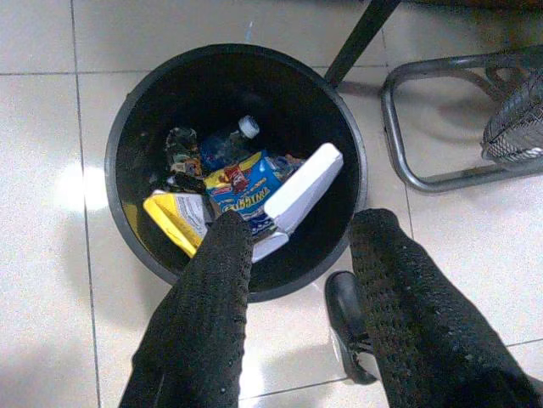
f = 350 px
**Question:** Depth order question: does the spot at pixel (467,143) come after the yellow wrapper seen at (174,218) going away from the camera?
**Answer:** Yes

**Question:** What's the z-distance of the white carton seen at (300,186) from the camera, in cm? Round it. Write numbers in words.
**Answer:** Thirty-six centimetres

**Question:** Depth reading at the spot at pixel (240,204), in cm? Round it. Write numbers in words.
**Answer:** Forty-six centimetres

**Question:** I'm trying to tell which is farther from the camera, the spot at pixel (377,19) or the spot at pixel (34,48).
**Answer:** The spot at pixel (34,48)

**Question:** Estimate the real-world distance between the small bottle seen at (224,144) and the white carton seen at (300,186). Use cm. Round it. Write numbers in words.
**Answer:** Nineteen centimetres

**Question:** Compared with the small bottle seen at (224,144), is the spot at pixel (395,319) farther from the camera?
**Answer:** No

**Question:** Need the closer of the spot at pixel (466,97) and the spot at pixel (181,312) to the camera.
**Answer:** The spot at pixel (181,312)

